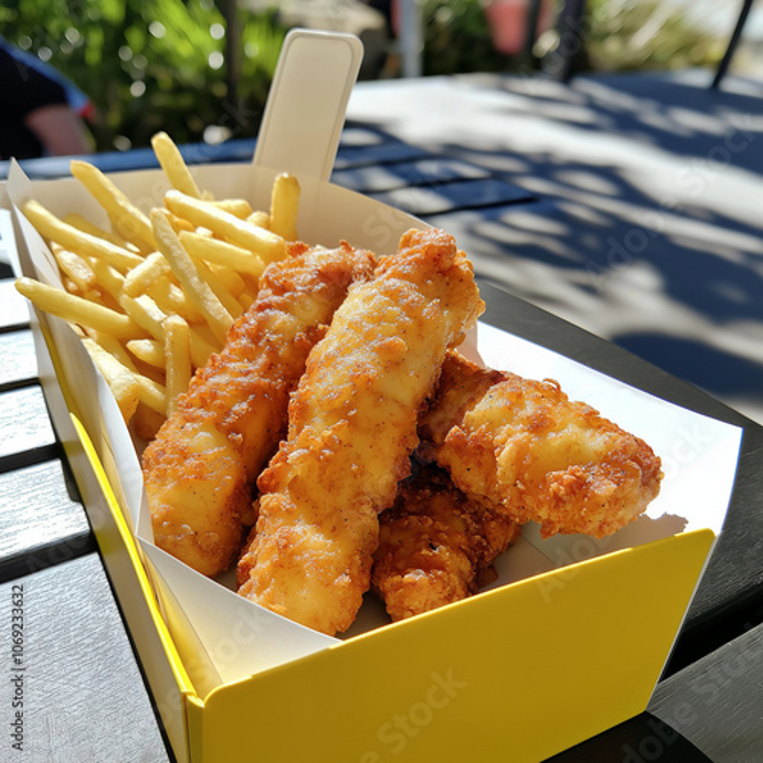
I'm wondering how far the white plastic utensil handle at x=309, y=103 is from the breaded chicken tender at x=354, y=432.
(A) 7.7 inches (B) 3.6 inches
A
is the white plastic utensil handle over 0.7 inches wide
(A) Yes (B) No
A
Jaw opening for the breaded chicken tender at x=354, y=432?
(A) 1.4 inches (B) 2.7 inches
A
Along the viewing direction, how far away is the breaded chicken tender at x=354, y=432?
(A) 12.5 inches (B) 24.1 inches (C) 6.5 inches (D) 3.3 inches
A
